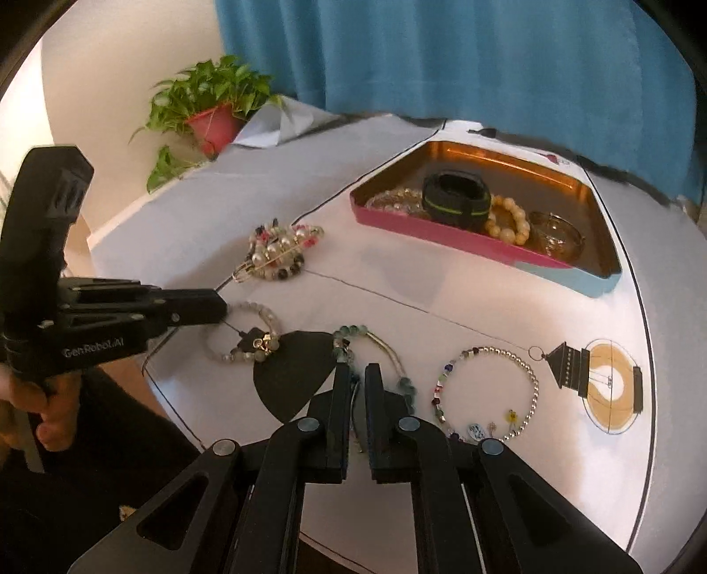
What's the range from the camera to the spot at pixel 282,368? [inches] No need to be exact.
6 in
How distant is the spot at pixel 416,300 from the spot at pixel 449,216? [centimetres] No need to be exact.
7 cm
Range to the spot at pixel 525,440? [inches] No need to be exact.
4 in
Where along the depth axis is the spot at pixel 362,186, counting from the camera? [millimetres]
257 mm
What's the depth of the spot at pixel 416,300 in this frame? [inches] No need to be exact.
6 in
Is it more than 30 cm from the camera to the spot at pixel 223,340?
no
